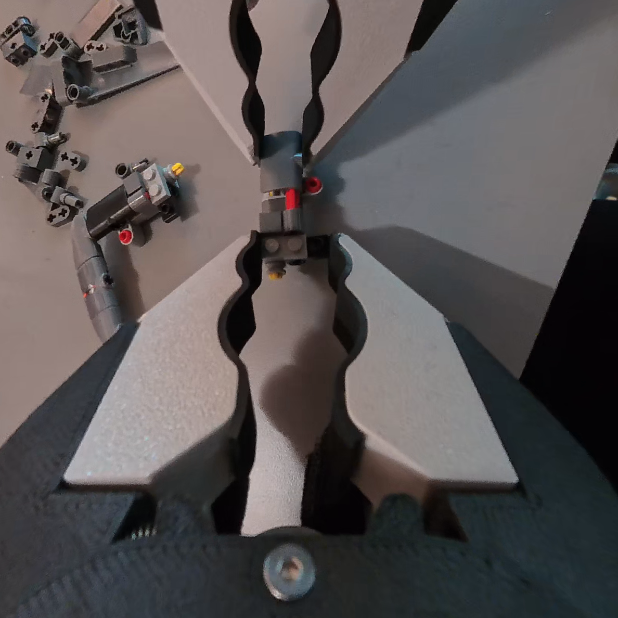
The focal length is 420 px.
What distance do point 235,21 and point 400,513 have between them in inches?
4.45

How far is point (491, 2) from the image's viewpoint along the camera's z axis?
153 millimetres

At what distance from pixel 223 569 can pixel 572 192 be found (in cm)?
14.8

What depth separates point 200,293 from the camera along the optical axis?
101 millimetres

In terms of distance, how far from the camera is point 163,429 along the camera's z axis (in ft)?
0.231

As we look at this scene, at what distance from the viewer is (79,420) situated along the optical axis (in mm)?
72

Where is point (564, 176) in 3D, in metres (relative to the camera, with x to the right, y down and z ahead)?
(0.084, -0.045, 0.140)

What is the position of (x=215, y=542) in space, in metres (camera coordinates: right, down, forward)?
(-0.012, 0.028, 0.054)

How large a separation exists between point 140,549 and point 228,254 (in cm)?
7.9

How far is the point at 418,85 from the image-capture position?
0.157 m

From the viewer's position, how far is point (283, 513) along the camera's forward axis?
0.511 ft

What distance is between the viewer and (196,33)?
101 mm

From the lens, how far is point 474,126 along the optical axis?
15.0cm

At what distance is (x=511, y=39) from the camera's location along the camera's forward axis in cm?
14.9

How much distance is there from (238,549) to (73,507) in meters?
0.026

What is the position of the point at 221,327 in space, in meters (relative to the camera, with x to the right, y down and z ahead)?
(-0.020, 0.004, 0.092)
